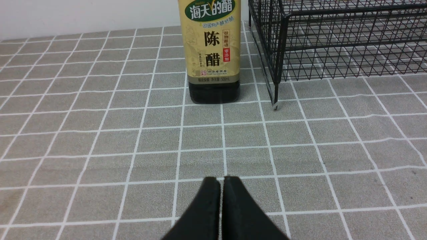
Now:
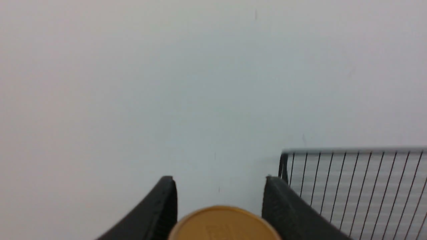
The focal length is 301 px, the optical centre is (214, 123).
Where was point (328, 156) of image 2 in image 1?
out of view
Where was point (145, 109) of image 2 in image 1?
out of view
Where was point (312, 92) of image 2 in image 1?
out of view
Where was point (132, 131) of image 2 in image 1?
out of view
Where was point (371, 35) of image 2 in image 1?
out of view
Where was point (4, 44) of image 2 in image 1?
out of view
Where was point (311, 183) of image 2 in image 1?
out of view
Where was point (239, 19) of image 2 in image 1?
out of view
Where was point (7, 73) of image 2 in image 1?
out of view
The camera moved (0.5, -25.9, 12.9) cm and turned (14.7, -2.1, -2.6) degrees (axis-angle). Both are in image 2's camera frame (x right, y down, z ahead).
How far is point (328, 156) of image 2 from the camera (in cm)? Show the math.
Same point in image 1: out of view, so can't triangulate
Depth by eye ≈ 34.7 cm
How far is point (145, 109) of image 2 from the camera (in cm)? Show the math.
Same point in image 1: out of view, so can't triangulate
Depth by eye ≈ 31.8 cm
